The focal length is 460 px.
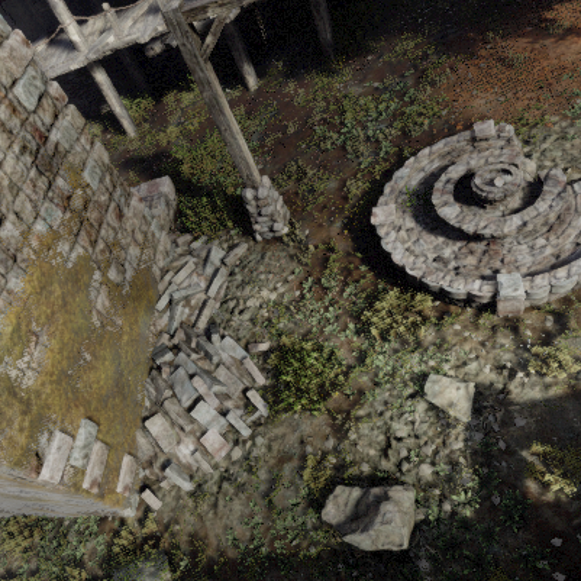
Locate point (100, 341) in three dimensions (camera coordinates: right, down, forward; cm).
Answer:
(-334, 90, 784)

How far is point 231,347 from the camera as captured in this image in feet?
29.7

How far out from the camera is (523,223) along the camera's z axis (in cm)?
780

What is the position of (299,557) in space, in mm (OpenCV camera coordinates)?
(118, 3991, 6700)

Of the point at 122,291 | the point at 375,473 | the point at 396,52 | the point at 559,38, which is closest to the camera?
the point at 375,473

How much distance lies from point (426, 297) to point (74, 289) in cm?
599

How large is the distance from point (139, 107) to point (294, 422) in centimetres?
1345

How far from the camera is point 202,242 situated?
36.7 feet

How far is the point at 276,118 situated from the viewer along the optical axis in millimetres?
13264

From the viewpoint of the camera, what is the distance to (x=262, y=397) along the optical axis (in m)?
8.40

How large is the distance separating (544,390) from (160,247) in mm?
7853

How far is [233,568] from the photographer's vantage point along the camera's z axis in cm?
688

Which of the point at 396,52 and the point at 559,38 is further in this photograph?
the point at 396,52

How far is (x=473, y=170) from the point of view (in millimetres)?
8926

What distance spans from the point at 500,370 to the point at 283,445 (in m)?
3.66

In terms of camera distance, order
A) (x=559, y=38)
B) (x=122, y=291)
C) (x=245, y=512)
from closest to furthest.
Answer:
(x=245, y=512)
(x=122, y=291)
(x=559, y=38)

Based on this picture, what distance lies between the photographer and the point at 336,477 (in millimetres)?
7145

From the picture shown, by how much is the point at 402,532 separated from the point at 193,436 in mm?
3905

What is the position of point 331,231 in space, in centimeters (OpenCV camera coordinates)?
(83, -124, 1015)

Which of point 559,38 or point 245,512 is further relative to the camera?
point 559,38

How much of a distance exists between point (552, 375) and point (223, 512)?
5.53 m

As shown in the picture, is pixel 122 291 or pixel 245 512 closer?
pixel 245 512

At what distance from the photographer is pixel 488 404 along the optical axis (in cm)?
711
